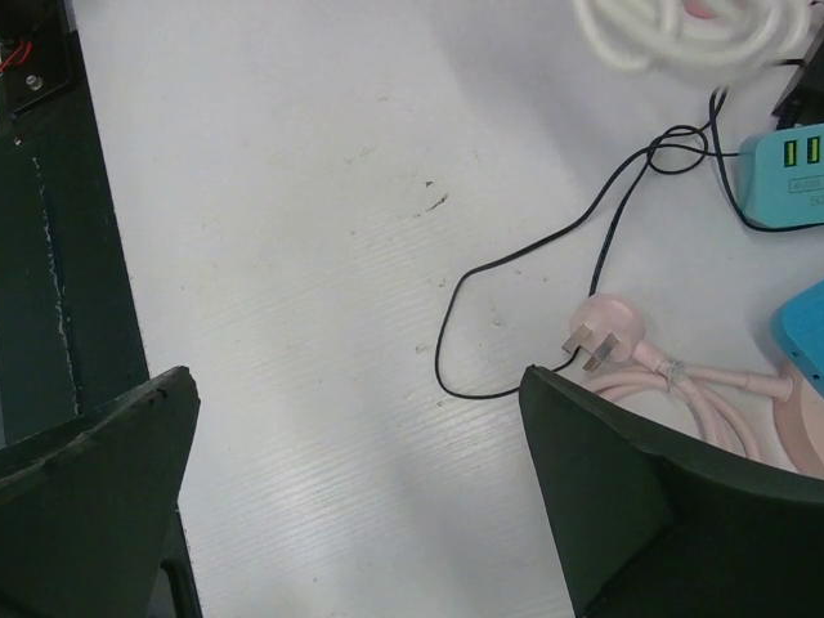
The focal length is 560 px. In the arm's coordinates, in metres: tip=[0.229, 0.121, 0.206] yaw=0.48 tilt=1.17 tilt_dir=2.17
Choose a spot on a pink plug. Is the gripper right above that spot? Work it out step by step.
Pink plug: pixel (598, 321)
Where the gripper would land: (451, 429)
Offset right in the picture ~ 0.083 m
Offset up in the picture ~ 0.053 m
Picture right, in the arm's axes = (cos(yaw), sin(yaw)) = (cos(0.48), sin(0.48)) = (0.887, 0.462)
Picture up, in the arm's axes = (-sin(yaw), cos(yaw)) = (-0.462, 0.887)
Move = offset right * picture right + offset up * picture up = 0.083 * (0.887, 0.462) + 0.053 * (-0.462, 0.887) = (0.049, 0.085) m
Target = tip + move = (0.229, 0.121) + (0.049, 0.085) = (0.278, 0.206) m
Length of the move = sqrt(0.049**2 + 0.085**2) = 0.098 m
Lined up (within 0.02 m)? 0.098 >= 0.02, so no
